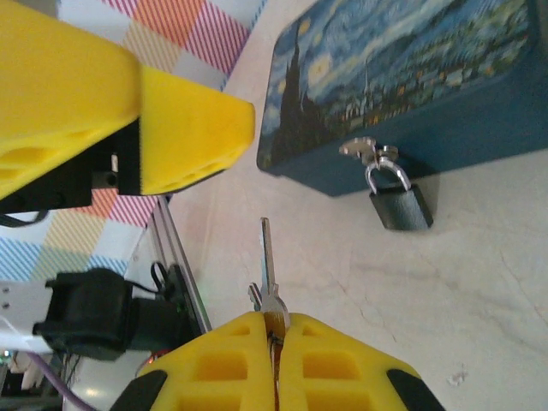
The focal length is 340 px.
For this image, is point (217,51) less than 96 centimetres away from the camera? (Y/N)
Y
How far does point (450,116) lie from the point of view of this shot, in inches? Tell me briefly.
The range from the camera to point (450,116) is 6.0 inches.
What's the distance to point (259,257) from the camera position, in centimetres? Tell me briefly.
Point (259,257) is at a depth of 34.2 centimetres.
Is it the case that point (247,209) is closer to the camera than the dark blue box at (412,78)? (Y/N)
N
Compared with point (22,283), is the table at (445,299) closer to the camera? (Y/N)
Y
